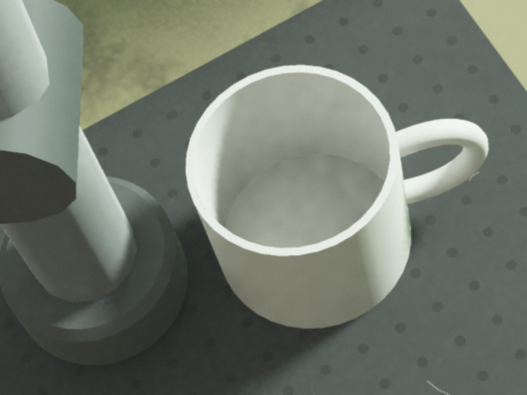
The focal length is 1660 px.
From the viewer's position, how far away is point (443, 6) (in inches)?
29.66

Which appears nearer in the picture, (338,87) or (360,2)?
(338,87)

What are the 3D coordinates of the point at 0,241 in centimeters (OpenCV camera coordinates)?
(-11.6, 1.9, 73.4)

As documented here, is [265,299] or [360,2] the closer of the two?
[265,299]

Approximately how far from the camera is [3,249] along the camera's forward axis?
2.277 ft

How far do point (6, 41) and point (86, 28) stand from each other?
0.265 metres

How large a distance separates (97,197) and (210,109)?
65 millimetres

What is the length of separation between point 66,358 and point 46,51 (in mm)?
178

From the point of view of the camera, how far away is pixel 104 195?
0.633m

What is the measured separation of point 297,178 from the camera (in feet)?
2.367

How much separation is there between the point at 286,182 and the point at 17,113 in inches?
7.85

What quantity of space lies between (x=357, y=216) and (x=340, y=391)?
0.255 ft

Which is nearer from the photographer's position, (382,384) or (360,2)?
(382,384)

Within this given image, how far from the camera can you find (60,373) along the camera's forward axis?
70.2 cm

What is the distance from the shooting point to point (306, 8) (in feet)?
2.510

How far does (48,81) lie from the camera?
556 mm

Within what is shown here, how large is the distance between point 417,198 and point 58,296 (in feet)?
0.503

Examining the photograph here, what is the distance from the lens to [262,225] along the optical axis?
2.343 ft

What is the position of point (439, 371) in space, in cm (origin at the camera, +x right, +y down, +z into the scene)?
(7.2, 7.1, 67.8)

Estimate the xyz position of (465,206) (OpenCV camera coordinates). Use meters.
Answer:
(0.086, 0.004, 0.708)

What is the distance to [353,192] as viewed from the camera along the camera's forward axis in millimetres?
714
